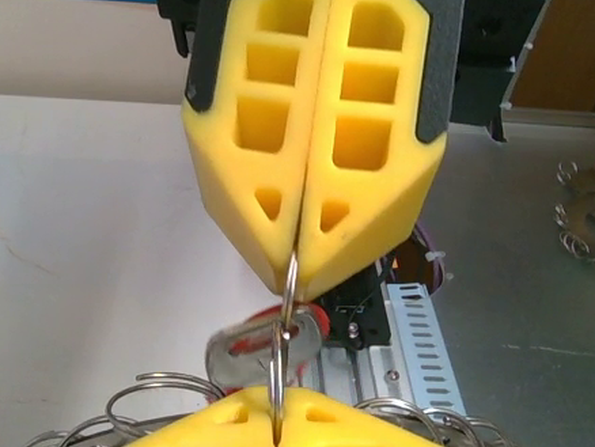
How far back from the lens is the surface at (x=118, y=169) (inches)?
23.7 in.
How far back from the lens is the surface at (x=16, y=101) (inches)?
26.9 in.
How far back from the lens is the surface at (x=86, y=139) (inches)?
25.1 in.
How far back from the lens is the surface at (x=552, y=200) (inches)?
25.6 in.
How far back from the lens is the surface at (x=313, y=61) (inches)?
4.0 in.
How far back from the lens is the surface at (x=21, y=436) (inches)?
14.5 in.
